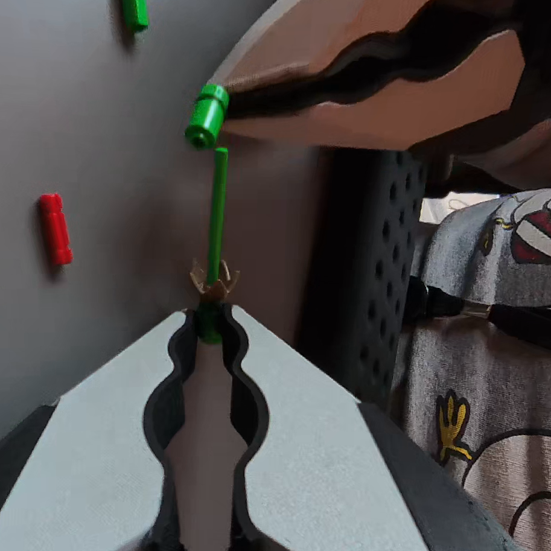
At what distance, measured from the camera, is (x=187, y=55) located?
157 millimetres

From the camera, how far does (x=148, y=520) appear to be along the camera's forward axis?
0.215 feet

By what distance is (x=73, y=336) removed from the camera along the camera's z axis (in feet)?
0.372

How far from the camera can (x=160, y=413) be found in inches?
3.68

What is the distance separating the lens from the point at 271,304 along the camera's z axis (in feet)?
0.659

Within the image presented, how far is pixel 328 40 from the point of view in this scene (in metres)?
0.128

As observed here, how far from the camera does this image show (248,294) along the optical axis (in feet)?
0.609

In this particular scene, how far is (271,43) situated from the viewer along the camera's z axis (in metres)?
0.127

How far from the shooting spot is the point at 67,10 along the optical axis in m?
0.118
